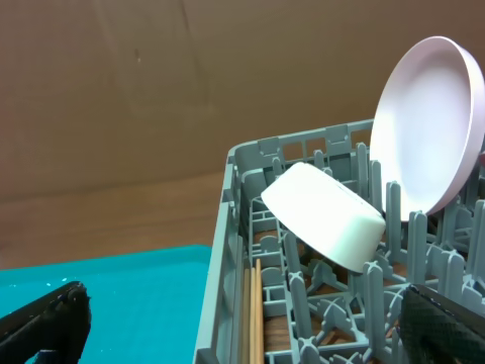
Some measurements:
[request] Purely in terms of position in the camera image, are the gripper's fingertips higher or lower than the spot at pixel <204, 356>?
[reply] The gripper's fingertips are higher in the camera image.
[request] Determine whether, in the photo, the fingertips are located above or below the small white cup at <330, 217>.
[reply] The fingertips appear below the small white cup at <330, 217> in the photo.
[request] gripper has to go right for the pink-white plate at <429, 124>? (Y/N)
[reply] Y
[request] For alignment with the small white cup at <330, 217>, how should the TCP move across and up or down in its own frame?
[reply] It's 7 centimetres to the right and 6 centimetres down in the gripper's frame.
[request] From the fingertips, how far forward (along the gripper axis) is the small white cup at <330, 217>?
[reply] Estimated 15 centimetres.
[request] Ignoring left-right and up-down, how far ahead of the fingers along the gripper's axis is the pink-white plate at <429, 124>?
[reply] Around 27 centimetres forward.
